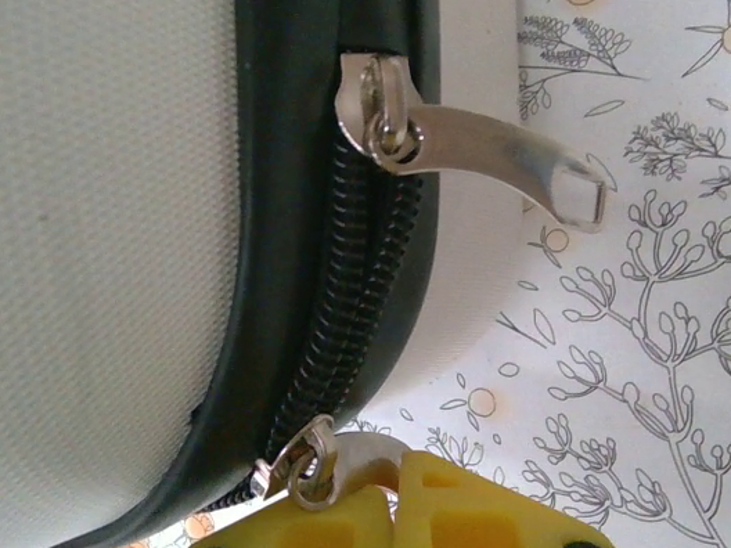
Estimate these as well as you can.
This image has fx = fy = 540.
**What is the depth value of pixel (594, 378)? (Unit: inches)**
The camera is 5.9 inches from pixel (594, 378).

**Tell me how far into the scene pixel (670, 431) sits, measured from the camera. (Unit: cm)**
Its depth is about 13.8 centimeters.

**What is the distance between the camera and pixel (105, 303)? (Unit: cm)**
Somewhere near 6.3 centimeters.

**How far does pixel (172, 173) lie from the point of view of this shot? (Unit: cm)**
Estimated at 6.6 centimeters.

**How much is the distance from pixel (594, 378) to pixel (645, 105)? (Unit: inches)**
My estimate is 3.1 inches.

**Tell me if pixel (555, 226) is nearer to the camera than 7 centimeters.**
no

